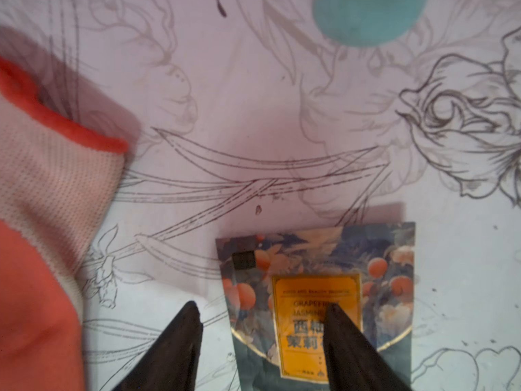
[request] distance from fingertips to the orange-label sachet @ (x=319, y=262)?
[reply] 0.031 m
